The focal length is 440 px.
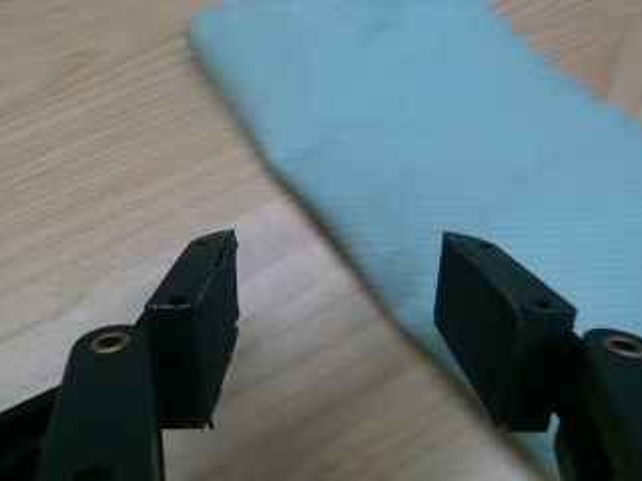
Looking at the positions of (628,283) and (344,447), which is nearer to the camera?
(344,447)

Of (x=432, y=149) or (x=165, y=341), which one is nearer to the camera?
(x=165, y=341)

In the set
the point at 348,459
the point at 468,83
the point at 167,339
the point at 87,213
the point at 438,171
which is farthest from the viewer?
the point at 468,83

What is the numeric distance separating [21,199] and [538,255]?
0.160 metres

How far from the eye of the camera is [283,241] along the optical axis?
5.14 inches

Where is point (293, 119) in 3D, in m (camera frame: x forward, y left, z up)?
(0.154, 0.010, 0.043)

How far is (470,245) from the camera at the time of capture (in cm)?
9.3

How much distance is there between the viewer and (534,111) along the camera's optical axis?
0.167 metres

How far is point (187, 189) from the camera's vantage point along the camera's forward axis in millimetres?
136

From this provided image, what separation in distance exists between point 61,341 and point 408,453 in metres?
0.093

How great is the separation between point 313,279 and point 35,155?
10.0 cm

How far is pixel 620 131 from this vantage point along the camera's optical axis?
167mm

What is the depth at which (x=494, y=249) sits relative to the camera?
9.1 cm

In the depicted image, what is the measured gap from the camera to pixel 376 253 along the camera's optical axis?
0.131 meters

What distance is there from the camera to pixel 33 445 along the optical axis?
61 millimetres

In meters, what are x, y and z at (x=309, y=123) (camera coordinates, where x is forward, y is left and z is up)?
(0.154, 0.004, 0.042)

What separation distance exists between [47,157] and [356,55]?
0.392ft

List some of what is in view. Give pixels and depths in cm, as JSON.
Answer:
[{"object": "cloth", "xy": [490, 151], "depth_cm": 15.6}]
